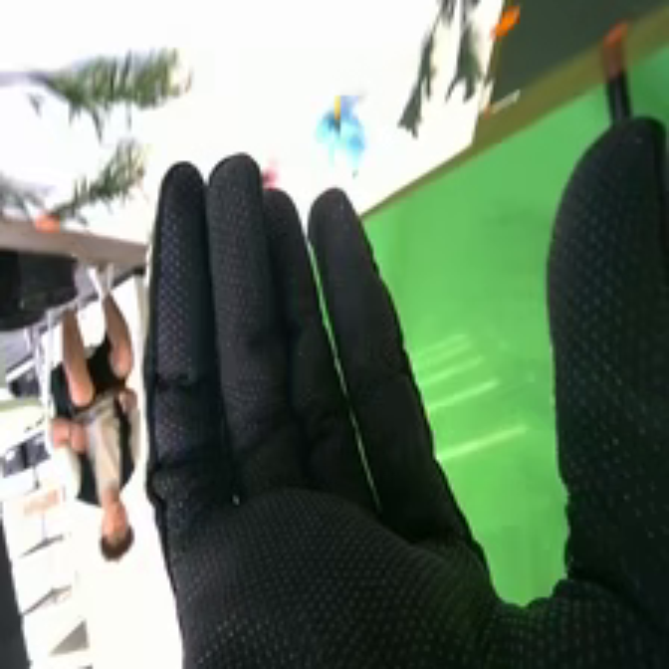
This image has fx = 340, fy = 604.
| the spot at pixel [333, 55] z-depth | 19.5 cm |
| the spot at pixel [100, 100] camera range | 15.7 cm |
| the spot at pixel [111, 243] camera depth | 27.1 cm |
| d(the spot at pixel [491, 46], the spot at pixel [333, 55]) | 13.3 cm |
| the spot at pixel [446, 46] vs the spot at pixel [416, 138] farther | the spot at pixel [416, 138] |
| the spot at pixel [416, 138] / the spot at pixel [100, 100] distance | 26.1 cm |
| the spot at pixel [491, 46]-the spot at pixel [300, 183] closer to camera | the spot at pixel [491, 46] |
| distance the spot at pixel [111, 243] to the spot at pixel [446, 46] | 27.0 cm |
